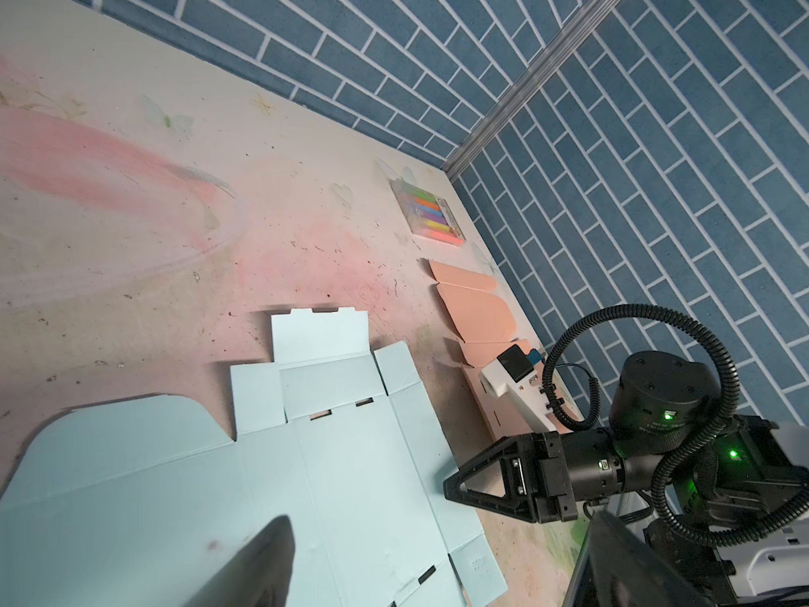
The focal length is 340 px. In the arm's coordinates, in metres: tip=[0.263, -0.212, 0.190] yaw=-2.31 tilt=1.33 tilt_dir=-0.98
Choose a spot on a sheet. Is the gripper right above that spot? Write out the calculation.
Sheet: pixel (335, 473)
Where the gripper would land: below the picture
Error right in the picture: about 0.058 m
Error up in the picture: about 0.086 m
Picture right, in the arm's axes = (cos(yaw), sin(yaw)) = (cos(-2.31), sin(-2.31)) = (-0.674, -0.739)
Picture up, in the arm's axes = (-sin(yaw), cos(yaw)) = (0.739, -0.674)
Move = error right * picture right + error up * picture up = 0.058 * (-0.674, -0.739) + 0.086 * (0.739, -0.674) = (0.024, -0.101) m
Goal = tip + move = (0.263, -0.212) + (0.024, -0.101) = (0.287, -0.313) m
Length of the move = sqrt(0.024^2 + (-0.101)^2) = 0.104 m
Lined up (within 0.02 m)? 0.104 >= 0.02, so no
